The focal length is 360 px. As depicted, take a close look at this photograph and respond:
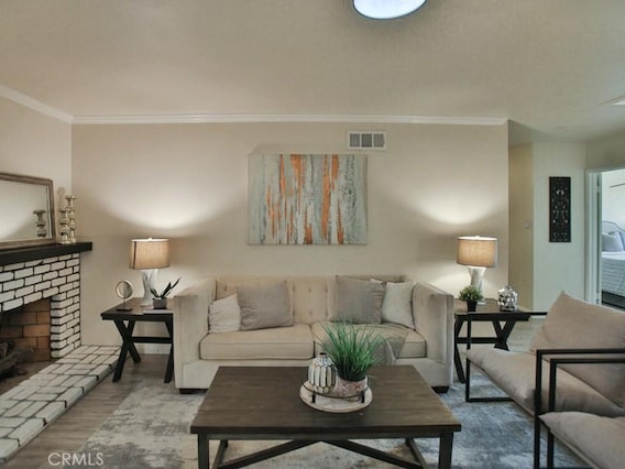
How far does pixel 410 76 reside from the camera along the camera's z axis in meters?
2.75

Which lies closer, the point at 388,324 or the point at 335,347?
the point at 335,347

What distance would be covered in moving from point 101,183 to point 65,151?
46cm

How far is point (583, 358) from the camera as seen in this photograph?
6.69ft

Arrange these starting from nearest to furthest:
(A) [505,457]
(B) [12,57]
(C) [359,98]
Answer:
(A) [505,457] → (B) [12,57] → (C) [359,98]

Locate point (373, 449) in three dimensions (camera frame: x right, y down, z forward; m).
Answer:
(0.34, 1.18, 1.99)

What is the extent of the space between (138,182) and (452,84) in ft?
10.3

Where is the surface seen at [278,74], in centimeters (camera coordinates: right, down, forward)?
(-25, -119, 269)

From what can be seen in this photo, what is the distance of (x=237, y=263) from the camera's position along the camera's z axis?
3815 mm

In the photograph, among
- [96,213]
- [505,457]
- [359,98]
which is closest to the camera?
[505,457]

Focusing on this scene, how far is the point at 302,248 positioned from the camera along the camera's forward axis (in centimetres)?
382

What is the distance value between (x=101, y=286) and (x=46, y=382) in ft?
3.58

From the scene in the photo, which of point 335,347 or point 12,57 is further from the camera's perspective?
point 12,57

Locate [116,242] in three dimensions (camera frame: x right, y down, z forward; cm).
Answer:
(-206, 9, 381)

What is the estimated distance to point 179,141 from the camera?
3.78m

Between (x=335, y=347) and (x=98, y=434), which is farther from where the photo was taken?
(x=98, y=434)

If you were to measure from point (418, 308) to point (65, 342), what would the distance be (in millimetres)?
3427

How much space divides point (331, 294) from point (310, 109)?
182 centimetres

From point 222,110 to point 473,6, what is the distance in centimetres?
243

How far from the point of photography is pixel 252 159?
12.3 ft

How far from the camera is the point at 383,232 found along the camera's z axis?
3.84 m

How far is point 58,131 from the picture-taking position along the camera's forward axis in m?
3.63

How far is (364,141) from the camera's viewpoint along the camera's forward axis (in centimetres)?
380
